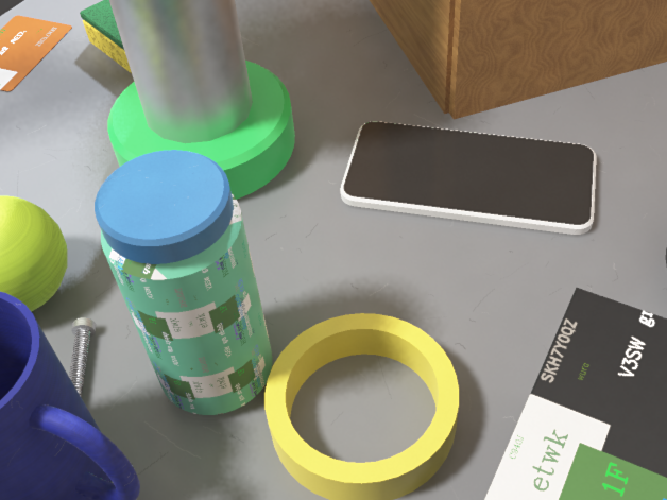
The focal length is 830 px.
1. For my depth test, please say which of the jar near column 187, row 278 and the spot at column 357, row 337 is the farther object. Tell me briefly.
The spot at column 357, row 337 sits farther back.
2. For my depth test, please say which of the phone near column 472, row 177 and the bolt near column 81, row 350 is the farther object. Tell me briefly.
The phone sits farther back.
3. For my depth test, please say which of the spot at column 663, row 300 and the spot at column 353, row 492 is the farther object. Tell me briefly.
The spot at column 663, row 300 sits farther back.
